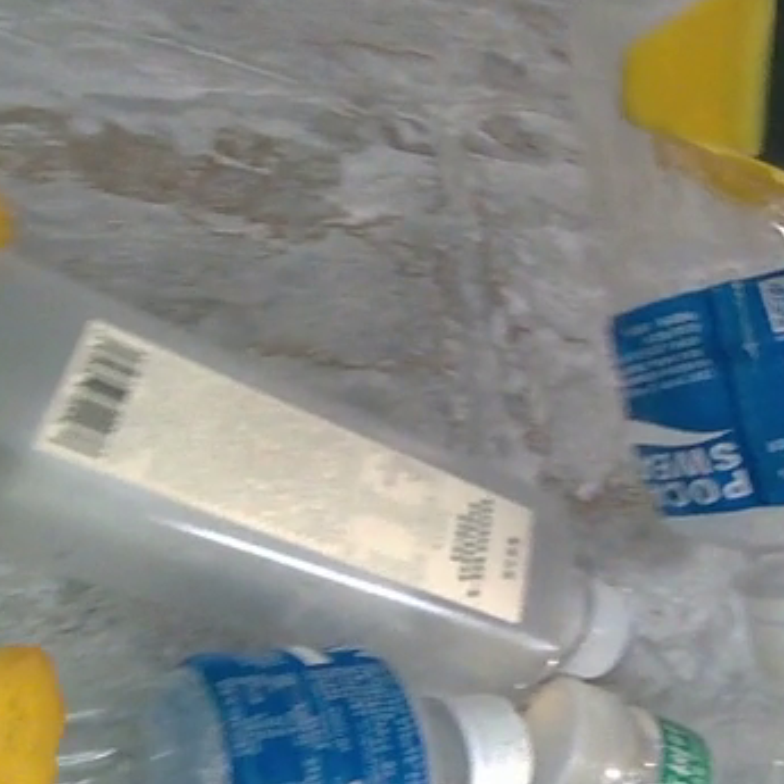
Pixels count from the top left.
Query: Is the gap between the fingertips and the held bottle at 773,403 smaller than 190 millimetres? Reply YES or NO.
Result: YES
